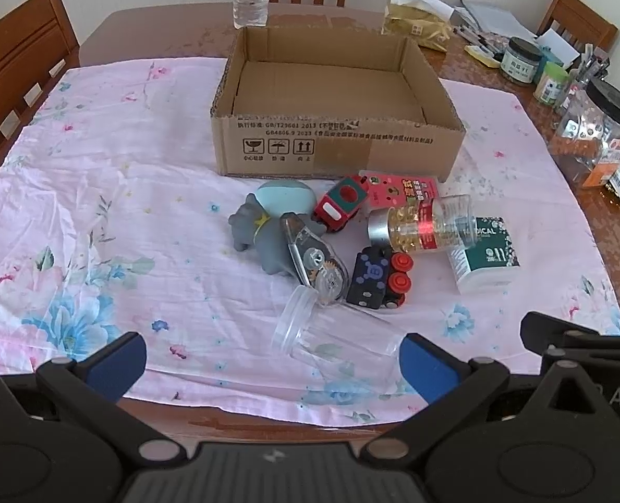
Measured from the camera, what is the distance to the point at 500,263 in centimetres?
31.6

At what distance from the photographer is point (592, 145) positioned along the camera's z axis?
1.415 feet

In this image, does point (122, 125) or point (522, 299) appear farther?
point (122, 125)

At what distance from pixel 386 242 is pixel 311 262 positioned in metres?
0.075

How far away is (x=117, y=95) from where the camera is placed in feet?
1.513

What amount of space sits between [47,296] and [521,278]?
1.506ft

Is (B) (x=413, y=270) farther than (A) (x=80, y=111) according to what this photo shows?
No

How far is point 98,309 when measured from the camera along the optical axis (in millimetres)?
287

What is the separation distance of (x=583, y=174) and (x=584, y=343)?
468 millimetres

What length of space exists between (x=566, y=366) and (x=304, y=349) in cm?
22.9

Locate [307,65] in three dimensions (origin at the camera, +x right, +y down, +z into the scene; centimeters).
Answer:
(0.1, -27.4, 52.7)

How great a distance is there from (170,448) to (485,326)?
1.062 feet

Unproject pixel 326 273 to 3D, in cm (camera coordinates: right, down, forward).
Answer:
(1.3, 1.7, 30.5)

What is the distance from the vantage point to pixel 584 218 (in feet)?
1.399

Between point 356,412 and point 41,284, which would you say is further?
point 41,284

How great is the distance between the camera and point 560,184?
0.460 m

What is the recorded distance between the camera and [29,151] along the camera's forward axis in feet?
1.260

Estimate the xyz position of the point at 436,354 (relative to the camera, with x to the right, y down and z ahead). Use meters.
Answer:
(0.041, 0.033, 0.117)

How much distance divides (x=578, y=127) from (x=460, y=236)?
0.351m

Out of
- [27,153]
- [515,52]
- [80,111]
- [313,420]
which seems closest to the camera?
[313,420]

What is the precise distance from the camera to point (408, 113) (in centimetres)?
47.2

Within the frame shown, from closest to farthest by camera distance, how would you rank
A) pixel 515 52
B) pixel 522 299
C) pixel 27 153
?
pixel 522 299, pixel 27 153, pixel 515 52

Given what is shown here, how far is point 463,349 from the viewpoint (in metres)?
0.309
